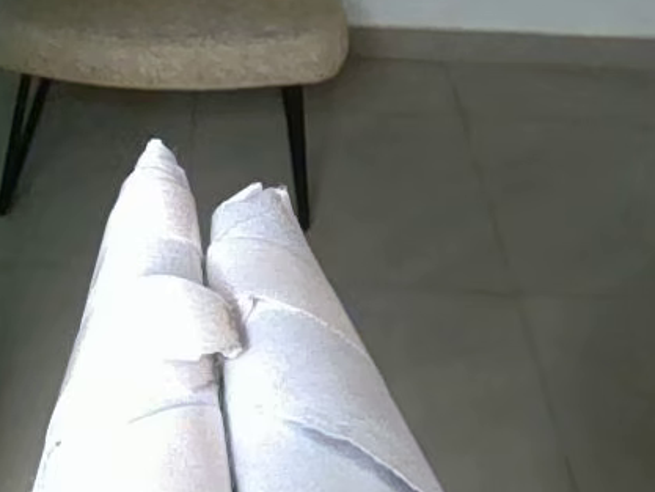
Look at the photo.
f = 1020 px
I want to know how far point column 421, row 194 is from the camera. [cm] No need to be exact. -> 204
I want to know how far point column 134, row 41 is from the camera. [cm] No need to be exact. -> 174
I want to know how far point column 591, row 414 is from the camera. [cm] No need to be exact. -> 169
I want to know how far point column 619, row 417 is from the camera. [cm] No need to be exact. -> 169
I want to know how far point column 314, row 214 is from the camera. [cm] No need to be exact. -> 192
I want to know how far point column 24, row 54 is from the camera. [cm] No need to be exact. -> 176
